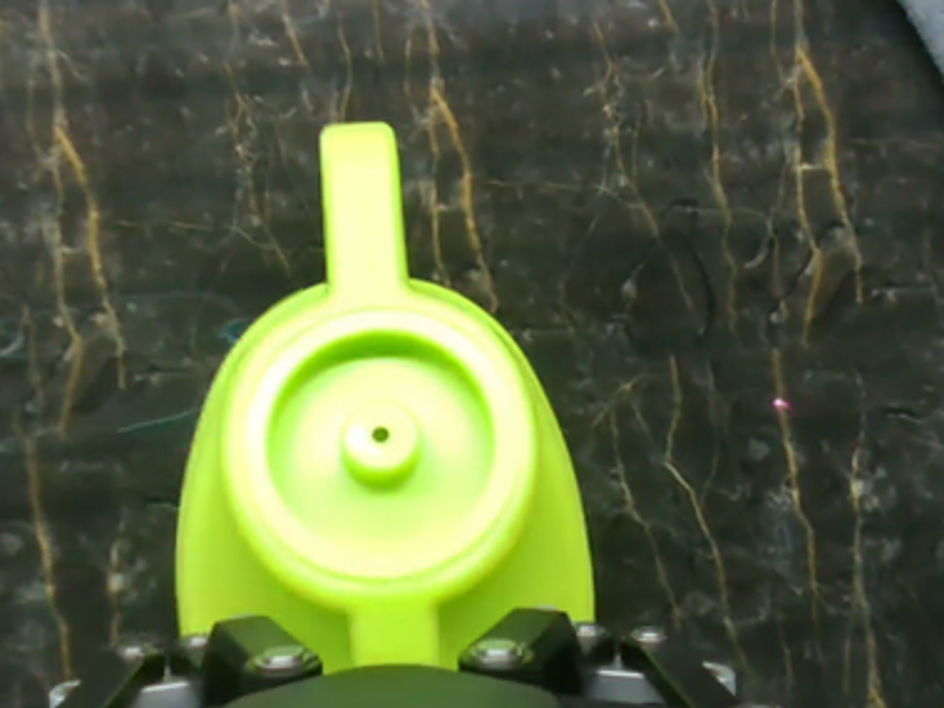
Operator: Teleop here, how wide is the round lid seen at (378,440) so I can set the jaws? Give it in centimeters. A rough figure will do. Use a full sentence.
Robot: Side to side, the width of the round lid seen at (378,440) is about 8 cm.
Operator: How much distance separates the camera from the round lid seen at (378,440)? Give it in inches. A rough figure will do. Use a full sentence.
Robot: In camera coordinates, the round lid seen at (378,440) has a depth of 11 in.
